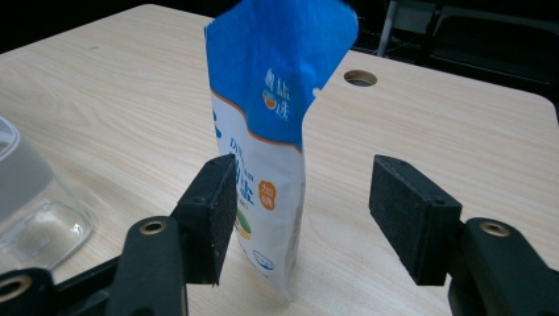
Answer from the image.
Query: Find the blue-and-white pouch. Give the pixel, then the depth in metres. Write "n/a" for anything that's not in the picture.
Result: 270,132, 0.106 m
Query: For the point at 303,134 and the point at 234,274, which is farther from the camera?
Result: point at 303,134
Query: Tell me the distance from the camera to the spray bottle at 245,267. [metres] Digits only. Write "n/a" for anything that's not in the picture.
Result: n/a
